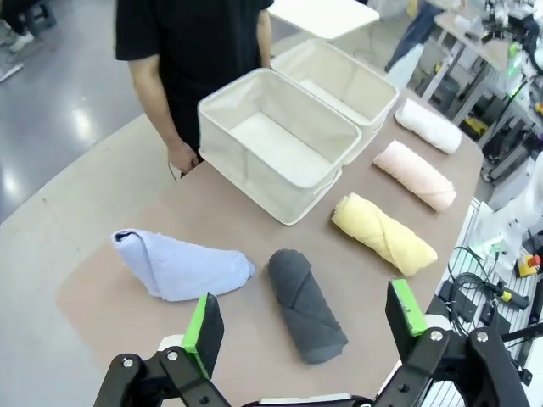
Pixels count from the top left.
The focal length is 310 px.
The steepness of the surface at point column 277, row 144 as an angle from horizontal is 1 deg.
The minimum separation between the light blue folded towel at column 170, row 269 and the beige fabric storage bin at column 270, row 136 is 0.111 m.
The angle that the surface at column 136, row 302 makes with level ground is 0 deg.
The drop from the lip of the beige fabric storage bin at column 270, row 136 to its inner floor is 0.134 m.
